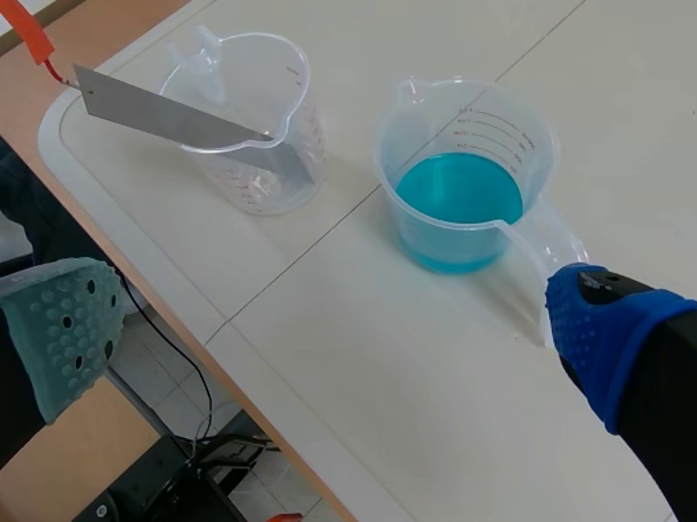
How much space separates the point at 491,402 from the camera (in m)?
0.290

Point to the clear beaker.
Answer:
(252, 124)

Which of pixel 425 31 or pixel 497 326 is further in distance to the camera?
pixel 425 31

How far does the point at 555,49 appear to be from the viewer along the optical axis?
1.294 feet

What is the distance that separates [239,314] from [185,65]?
16.0 centimetres

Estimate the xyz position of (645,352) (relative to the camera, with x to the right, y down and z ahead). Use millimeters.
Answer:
(50, 15, 84)

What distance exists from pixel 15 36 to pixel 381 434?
90.5 cm

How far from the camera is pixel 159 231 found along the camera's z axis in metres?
0.380

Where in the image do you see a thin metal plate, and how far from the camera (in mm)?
[164,111], 307 mm

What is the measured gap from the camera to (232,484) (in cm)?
59.4

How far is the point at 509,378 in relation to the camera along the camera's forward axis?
29.4 cm

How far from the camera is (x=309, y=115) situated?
318 mm

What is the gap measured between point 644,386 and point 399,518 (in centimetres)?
22.2

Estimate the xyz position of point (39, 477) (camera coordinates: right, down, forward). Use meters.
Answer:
(-0.307, 0.216, 0.530)

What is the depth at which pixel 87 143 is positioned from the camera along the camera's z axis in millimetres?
426

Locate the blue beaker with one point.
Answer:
[463, 195]

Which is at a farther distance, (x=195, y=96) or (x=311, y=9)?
(x=311, y=9)

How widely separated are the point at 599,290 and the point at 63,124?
45.7 centimetres

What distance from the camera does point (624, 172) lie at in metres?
0.340

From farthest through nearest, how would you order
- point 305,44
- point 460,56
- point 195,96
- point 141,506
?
point 141,506 → point 305,44 → point 460,56 → point 195,96
